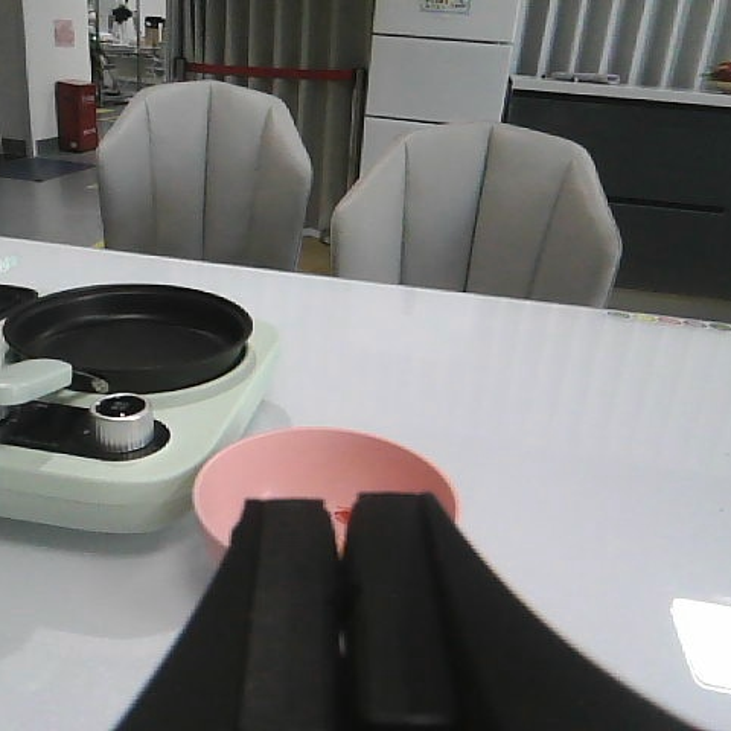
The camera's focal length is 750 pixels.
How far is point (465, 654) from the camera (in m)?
0.078
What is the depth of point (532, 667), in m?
0.073
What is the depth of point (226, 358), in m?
0.475
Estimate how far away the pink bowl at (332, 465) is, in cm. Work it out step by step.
True size ≈ 13.0 cm
Opposite edges: (193, 497), (445, 475)
Size in pixels = √((445 - 193)² + (497 - 475)²) = 253 px
Distance = focal length × true size / size in pixels = 750 × 13.0 / 253 = 38.5 cm
